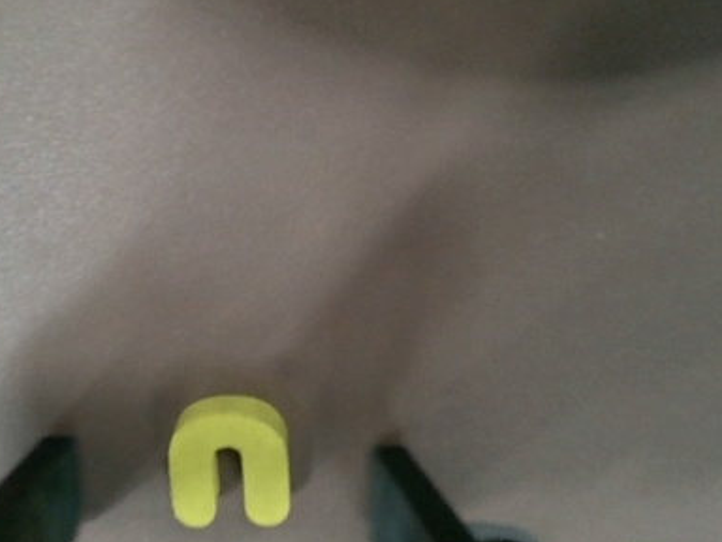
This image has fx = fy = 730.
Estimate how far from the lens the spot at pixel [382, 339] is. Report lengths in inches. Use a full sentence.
In this image, the depth of the spot at pixel [382, 339] is roughly 6 inches.
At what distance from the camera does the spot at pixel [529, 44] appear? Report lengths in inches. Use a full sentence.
The range from the camera to the spot at pixel [529, 44] is 5 inches.
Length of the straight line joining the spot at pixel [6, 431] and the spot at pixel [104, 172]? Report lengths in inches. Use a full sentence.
Between the spot at pixel [6, 431] and the spot at pixel [104, 172], the distance is 2 inches.
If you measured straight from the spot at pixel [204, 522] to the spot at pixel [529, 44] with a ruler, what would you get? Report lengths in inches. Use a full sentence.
The vector from the spot at pixel [204, 522] to the spot at pixel [529, 44] has a length of 4 inches.
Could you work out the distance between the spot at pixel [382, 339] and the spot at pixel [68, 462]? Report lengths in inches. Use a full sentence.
The spot at pixel [68, 462] lies at a distance from the spot at pixel [382, 339] of about 3 inches.
